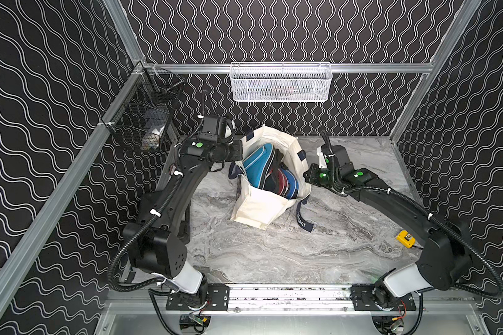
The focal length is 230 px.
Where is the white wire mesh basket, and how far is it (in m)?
(281, 81), 1.296 m
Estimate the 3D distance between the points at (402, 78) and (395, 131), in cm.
30.6
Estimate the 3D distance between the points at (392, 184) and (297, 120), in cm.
54.5
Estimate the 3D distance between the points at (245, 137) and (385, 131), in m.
0.820
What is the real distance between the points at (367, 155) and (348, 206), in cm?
33.0
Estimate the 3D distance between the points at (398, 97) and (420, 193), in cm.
45.4
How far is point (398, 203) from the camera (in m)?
0.514
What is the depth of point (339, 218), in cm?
94.2
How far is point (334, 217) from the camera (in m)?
0.946
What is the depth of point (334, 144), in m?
1.203
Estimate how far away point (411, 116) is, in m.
1.123
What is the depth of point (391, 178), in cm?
106.6
